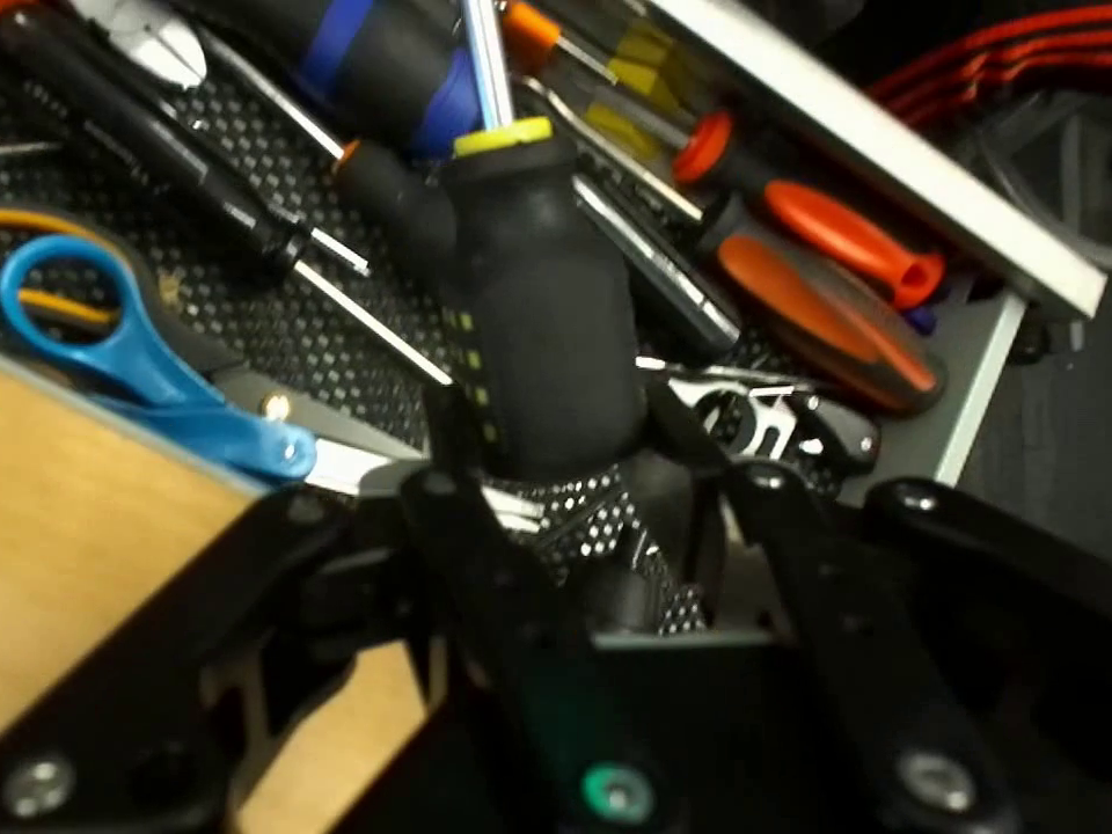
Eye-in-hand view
The tool handle seen at (838,326) has a width of 0.038 m.
The span of the tool handle seen at (838,326) along its longest direction is 0.120 m.
Along the camera's viewing axis, the tool handle seen at (838,326) is 0.343 m out.
The z-distance from the camera to the screwdriver seen at (111,117) is 0.254 m.
